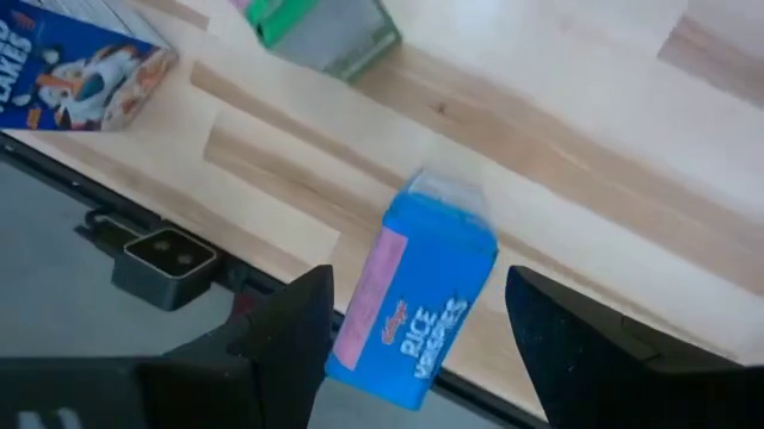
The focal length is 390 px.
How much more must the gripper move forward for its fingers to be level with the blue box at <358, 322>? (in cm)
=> I'd say 2.0cm.
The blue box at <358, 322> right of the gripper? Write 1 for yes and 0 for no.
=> 0
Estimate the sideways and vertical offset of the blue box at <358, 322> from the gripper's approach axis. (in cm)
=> You'd move 2.0cm to the left and 2.8cm down.
